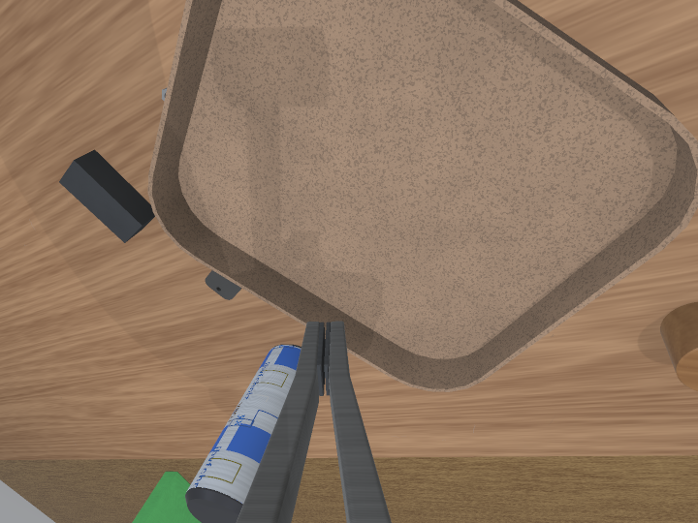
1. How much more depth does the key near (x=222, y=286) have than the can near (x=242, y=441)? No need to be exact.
about 0.05 m
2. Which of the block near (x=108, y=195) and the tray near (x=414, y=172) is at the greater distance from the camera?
the block
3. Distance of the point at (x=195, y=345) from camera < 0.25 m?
no
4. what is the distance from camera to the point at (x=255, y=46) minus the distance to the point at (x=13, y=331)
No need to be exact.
about -0.27 m
